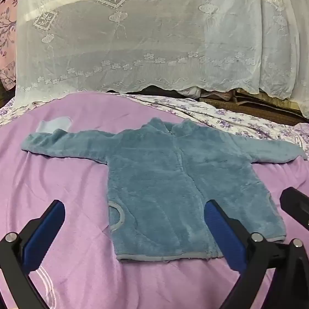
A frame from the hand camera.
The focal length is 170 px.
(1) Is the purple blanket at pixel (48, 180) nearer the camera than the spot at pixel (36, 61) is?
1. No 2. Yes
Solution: 2.
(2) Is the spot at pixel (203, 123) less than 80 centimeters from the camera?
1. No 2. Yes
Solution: 2.
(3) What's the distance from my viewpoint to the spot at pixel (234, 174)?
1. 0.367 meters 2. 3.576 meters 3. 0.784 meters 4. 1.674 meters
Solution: 1.
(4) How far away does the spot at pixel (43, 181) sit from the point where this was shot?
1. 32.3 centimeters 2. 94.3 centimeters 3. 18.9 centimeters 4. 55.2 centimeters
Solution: 1.
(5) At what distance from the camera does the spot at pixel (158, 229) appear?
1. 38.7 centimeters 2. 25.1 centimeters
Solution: 2.
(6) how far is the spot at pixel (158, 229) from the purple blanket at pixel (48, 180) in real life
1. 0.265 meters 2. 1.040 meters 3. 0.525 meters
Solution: 1.
